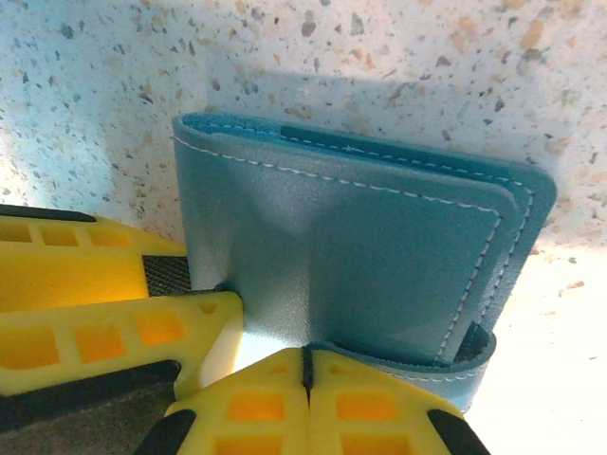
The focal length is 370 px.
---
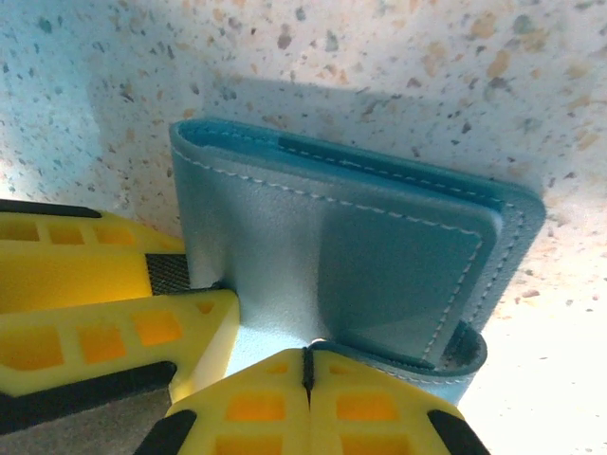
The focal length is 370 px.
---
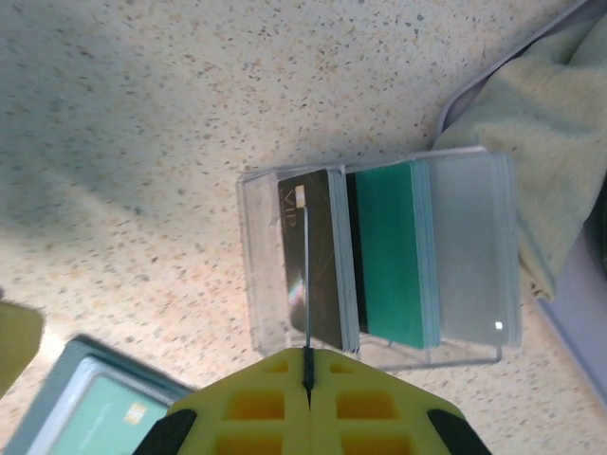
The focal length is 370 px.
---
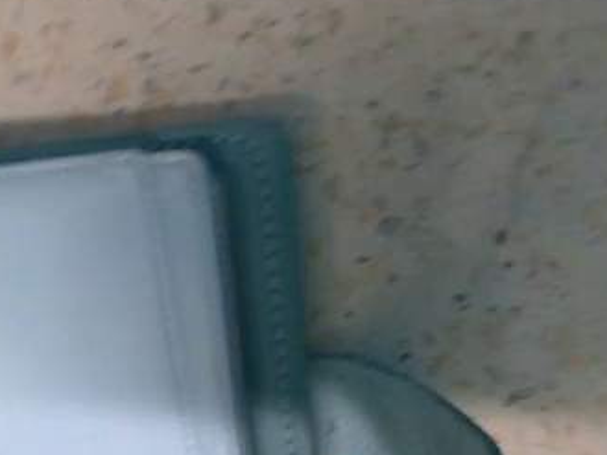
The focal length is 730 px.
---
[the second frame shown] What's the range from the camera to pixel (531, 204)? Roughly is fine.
Roughly 3 inches.
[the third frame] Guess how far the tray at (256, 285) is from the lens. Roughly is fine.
Roughly 9 inches.
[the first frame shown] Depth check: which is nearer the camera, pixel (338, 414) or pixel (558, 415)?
Pixel (338, 414).
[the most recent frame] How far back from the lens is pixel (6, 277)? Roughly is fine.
Roughly 5 inches.
